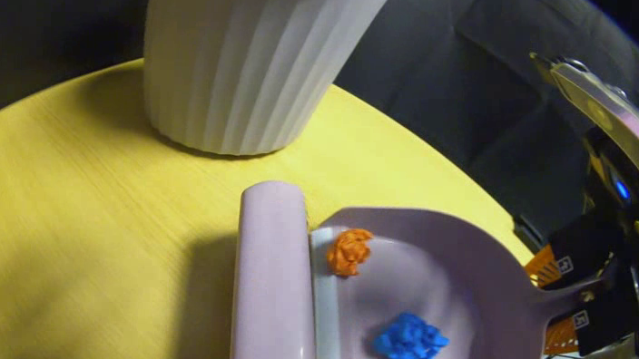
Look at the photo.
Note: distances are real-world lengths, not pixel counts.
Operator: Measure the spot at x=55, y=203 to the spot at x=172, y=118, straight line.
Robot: 0.115 metres.
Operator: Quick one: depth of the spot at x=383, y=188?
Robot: 0.286 metres.
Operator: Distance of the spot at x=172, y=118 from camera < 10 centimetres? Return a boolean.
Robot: False
